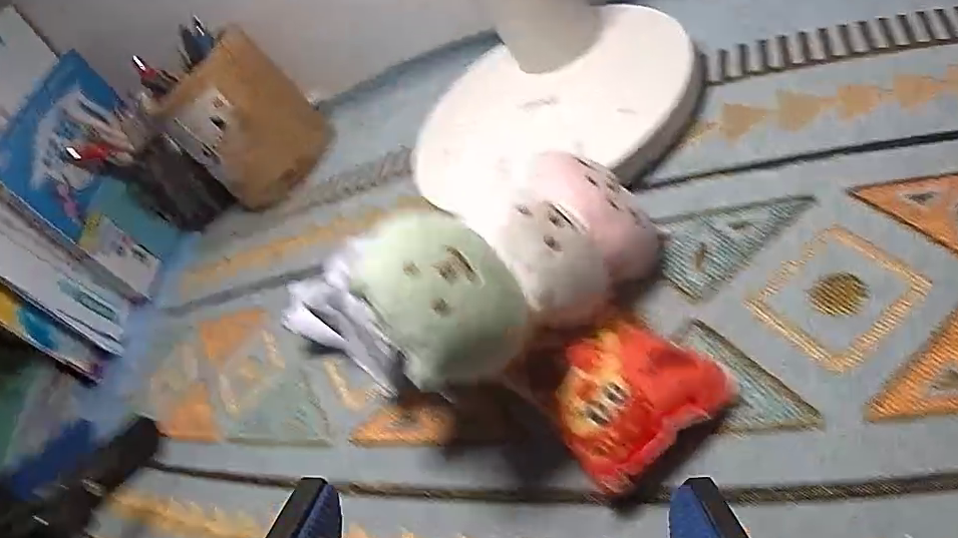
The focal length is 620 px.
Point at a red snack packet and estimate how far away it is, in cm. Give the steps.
Pixel: (619, 390)
Endpoints: (560, 437), (671, 343)
Span in pixels = √((671 - 560)² + (437 - 343)²) = 145 px
Physical span ≈ 4.5 cm
Depth = focal length × physical span / span in pixels = 620 × 4.5 / 145 = 19.2 cm
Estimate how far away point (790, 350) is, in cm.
18.2
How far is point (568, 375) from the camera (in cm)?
19.3
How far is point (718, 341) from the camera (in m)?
0.199
